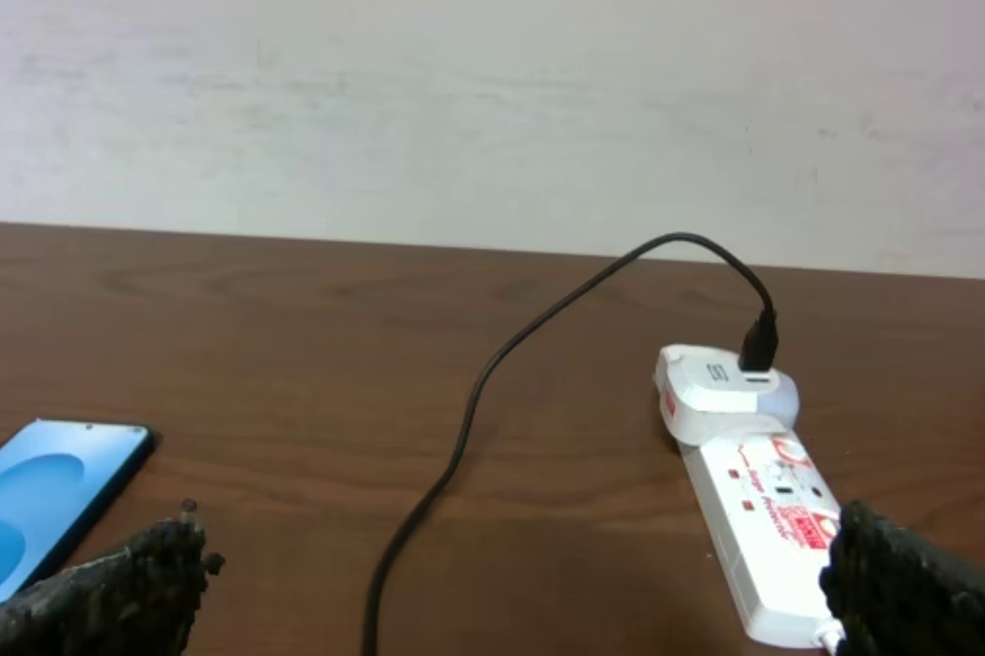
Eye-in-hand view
how far to the phone from the fingertips
(A) 30.0cm
(B) 15.9cm
(C) 4.5cm
(D) 8.4cm
=> (A) 30.0cm
